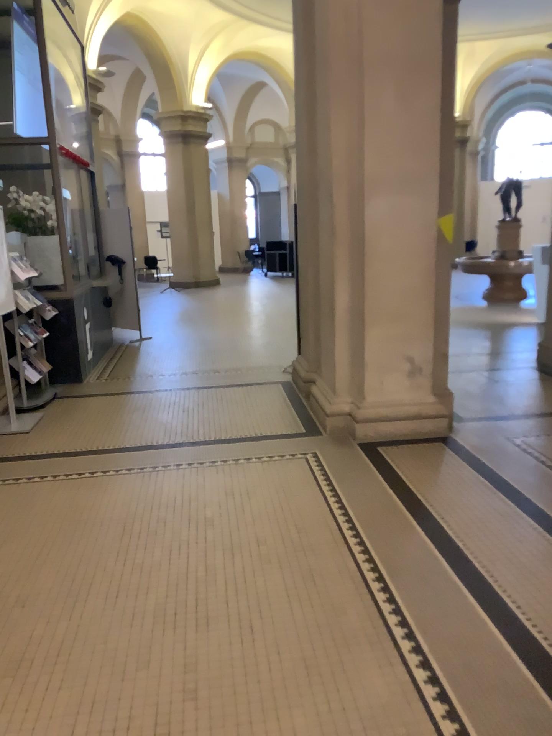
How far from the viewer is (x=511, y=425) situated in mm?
4582

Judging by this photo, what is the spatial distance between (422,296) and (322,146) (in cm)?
130

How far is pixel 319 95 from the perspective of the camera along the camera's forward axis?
4281 mm

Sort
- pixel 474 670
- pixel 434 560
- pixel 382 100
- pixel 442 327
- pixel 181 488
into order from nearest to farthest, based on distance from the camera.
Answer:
pixel 474 670
pixel 434 560
pixel 181 488
pixel 382 100
pixel 442 327

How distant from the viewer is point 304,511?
339 cm

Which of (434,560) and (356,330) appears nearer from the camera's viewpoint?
(434,560)

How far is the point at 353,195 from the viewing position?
13.9ft

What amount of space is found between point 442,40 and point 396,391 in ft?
7.85

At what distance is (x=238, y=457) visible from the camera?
423cm

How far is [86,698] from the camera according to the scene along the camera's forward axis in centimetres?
207

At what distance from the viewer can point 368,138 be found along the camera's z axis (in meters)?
4.09

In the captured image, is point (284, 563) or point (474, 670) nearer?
point (474, 670)

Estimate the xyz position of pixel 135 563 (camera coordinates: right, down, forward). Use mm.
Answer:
(-668, 973, 2904)

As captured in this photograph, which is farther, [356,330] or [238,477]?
[356,330]

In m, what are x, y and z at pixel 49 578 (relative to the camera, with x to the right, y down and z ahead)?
(-1.05, 1.01, 2.82)

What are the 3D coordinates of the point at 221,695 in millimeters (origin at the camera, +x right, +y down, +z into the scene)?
(-181, 1138, 2059)

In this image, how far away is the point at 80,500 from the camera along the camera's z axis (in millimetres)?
3627

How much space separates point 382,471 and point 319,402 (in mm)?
1096

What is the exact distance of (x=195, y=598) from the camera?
8.57 ft

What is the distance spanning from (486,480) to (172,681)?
2290mm

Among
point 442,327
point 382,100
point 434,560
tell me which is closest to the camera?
point 434,560

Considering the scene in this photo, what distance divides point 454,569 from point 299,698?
3.46ft

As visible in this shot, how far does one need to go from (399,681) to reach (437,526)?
46.3 inches
